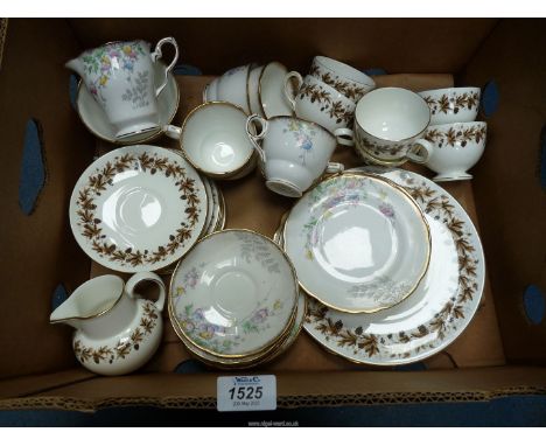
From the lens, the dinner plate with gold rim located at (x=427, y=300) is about 679 mm away.
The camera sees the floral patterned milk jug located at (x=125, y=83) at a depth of 640 mm.
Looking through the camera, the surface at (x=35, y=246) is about 640 mm away.
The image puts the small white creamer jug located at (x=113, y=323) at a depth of 618 mm.
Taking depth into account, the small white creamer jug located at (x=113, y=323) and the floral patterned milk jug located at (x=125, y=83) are 245 mm apart.
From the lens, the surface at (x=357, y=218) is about 705 mm away.
